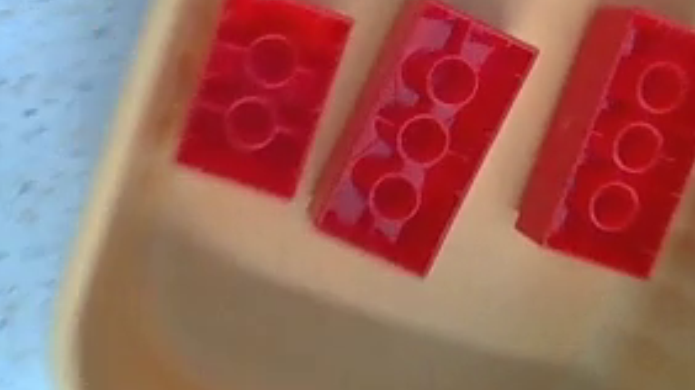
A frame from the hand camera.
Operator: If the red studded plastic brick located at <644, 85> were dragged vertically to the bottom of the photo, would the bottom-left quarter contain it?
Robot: no
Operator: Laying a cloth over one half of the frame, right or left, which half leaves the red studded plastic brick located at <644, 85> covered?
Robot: right
